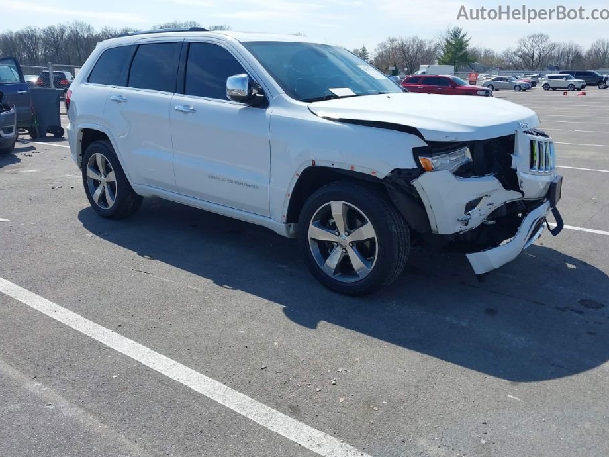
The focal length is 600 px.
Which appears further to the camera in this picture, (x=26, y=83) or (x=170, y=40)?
(x=26, y=83)

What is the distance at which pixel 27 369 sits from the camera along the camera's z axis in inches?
142

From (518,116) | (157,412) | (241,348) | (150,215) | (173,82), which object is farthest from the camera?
(150,215)

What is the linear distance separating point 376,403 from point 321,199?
178cm

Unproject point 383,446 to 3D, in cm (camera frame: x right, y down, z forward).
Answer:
(38, 105, 289)

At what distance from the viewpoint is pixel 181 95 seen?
18.2ft

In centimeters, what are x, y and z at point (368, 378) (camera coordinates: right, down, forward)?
(37, 87, 350)

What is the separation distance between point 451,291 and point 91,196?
4189 mm

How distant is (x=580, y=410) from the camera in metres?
3.17

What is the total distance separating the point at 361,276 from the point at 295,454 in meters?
1.90

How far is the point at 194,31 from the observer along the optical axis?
18.5ft

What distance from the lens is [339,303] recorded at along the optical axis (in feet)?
14.9

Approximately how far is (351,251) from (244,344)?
44.5 inches

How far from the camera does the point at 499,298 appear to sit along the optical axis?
15.2ft

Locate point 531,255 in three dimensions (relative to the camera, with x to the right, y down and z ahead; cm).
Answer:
(212, 25, 558)

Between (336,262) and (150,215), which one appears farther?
(150,215)

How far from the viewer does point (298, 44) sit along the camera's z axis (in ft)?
18.5

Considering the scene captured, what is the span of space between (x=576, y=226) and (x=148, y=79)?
4793 mm

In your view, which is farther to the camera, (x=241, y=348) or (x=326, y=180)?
(x=326, y=180)

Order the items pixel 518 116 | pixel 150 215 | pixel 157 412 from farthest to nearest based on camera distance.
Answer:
pixel 150 215, pixel 518 116, pixel 157 412

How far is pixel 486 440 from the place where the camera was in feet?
9.60

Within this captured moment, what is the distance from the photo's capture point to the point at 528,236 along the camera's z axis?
4.51m

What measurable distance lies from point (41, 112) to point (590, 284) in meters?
12.7
